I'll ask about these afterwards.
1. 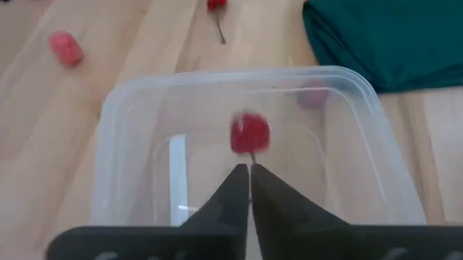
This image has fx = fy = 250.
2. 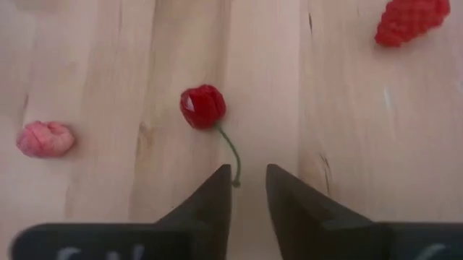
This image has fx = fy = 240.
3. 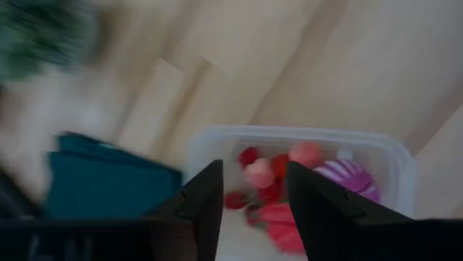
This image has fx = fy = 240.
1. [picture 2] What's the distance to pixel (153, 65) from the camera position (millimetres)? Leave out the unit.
148
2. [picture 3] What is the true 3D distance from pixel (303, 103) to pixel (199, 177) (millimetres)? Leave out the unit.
165
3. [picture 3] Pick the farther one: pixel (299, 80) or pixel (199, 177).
pixel (299, 80)
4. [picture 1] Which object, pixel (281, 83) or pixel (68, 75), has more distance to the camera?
pixel (68, 75)
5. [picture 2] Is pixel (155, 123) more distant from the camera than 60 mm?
yes
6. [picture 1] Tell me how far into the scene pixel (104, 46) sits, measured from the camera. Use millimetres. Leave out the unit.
228
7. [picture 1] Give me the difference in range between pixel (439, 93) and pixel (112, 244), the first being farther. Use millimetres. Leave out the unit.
201
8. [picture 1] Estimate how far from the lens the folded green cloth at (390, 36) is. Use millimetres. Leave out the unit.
240
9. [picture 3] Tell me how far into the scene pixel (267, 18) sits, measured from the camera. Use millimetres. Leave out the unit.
229
